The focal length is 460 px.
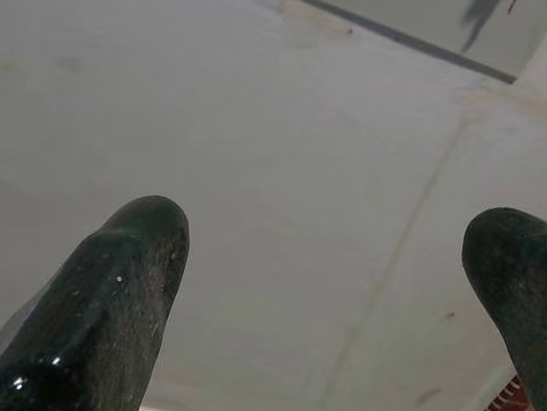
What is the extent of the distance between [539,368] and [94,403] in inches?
2.70

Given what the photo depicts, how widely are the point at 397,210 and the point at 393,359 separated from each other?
30.1cm

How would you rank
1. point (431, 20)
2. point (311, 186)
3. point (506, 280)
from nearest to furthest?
1. point (506, 280)
2. point (431, 20)
3. point (311, 186)

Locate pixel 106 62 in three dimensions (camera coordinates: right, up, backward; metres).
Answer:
(-0.193, 0.166, -0.545)

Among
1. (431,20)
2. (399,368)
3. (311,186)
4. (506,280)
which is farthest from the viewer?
(399,368)

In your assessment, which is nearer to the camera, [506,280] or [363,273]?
[506,280]

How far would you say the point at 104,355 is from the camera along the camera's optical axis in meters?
0.064

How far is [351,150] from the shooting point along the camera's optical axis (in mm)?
588

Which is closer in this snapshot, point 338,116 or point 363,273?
point 338,116

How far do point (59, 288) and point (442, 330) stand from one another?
0.782 meters

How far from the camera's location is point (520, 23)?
0.500m

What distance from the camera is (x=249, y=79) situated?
0.547 metres

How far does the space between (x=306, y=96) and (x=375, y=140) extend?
0.105 m

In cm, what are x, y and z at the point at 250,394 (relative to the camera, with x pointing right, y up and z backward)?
(-3.7, -33.3, -83.5)

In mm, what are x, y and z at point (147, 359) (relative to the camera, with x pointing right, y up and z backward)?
(-22, -27, -83)

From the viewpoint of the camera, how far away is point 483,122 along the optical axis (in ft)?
1.850

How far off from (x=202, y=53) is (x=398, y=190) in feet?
1.004

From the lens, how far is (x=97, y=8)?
515mm

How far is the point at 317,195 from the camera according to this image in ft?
2.046

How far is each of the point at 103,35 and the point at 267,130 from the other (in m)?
0.217

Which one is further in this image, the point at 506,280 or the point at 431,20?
the point at 431,20

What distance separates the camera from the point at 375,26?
1.669 ft

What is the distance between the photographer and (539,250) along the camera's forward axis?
0.077m
